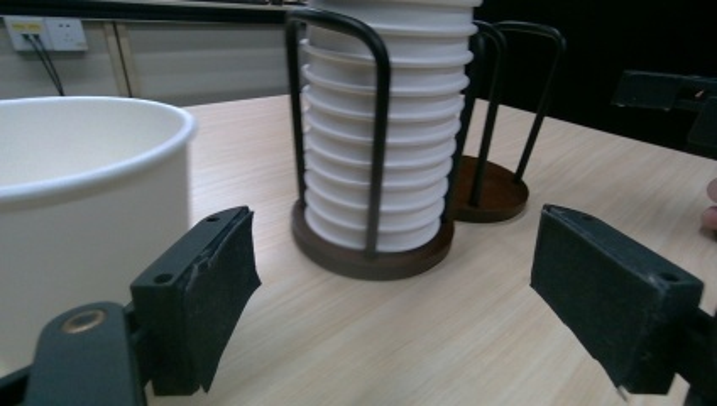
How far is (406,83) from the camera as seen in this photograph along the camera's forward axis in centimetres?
16.0

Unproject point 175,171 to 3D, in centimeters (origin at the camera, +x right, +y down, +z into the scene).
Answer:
(-5.8, -1.0, 11.7)

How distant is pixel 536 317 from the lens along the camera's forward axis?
18.6cm

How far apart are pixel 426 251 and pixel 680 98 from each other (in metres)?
0.21

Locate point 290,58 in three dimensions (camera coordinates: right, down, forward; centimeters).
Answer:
(-3.4, -7.3, 18.6)

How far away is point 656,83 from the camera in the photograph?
249 mm

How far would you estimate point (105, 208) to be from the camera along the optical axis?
98mm

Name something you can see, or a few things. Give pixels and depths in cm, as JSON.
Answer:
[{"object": "cup", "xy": [80, 210], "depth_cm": 9.3}, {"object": "holder", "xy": [376, 264], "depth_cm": 19.7}]

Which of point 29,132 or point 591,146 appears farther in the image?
point 591,146

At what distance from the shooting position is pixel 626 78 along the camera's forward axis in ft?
0.83

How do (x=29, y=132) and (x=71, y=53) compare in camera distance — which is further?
(x=71, y=53)

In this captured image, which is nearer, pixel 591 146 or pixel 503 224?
pixel 503 224

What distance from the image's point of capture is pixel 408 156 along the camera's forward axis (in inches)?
7.02

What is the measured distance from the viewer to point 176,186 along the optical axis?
0.12m

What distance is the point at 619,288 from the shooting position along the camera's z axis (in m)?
0.07

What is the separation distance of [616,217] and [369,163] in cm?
22.8

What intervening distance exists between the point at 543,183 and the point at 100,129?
329 mm

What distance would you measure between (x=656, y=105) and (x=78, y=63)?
4.738ft
